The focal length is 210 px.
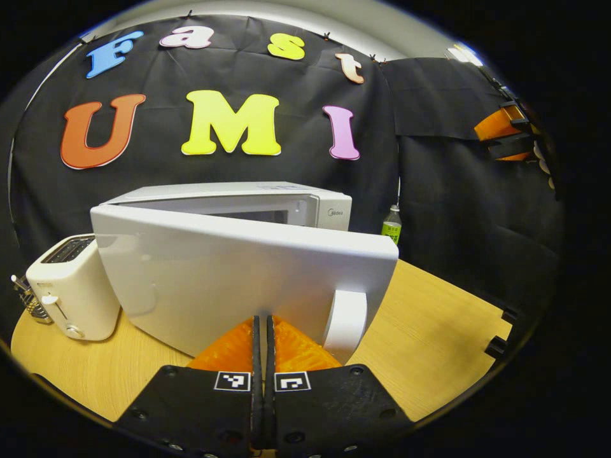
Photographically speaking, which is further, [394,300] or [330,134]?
[330,134]

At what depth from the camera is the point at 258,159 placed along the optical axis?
65.2 cm

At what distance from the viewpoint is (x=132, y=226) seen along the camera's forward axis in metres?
0.128

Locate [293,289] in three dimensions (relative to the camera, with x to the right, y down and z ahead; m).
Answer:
(-0.007, 0.047, 0.133)

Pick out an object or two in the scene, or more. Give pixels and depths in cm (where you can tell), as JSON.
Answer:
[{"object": "white door handle", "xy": [345, 324], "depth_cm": 11.3}, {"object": "small wire rack", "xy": [30, 305]}, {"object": "white toaster", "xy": [70, 289]}, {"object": "white microwave", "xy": [245, 203], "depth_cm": 27.7}]

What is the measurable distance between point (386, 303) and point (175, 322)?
411 millimetres

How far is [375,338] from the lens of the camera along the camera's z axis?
0.989 ft

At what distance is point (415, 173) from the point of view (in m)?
0.894

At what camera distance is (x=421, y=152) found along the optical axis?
850 millimetres

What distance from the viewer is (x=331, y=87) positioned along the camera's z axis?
2.354 ft

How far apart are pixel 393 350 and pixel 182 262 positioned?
35.2 cm

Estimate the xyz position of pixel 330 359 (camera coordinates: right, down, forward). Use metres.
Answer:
(0.017, 0.076, 0.085)

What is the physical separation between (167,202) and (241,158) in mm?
470

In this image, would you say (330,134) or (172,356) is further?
(330,134)

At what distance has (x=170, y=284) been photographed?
145 mm

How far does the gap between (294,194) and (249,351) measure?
266 millimetres

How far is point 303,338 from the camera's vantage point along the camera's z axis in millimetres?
109

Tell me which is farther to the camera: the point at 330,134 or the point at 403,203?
the point at 403,203
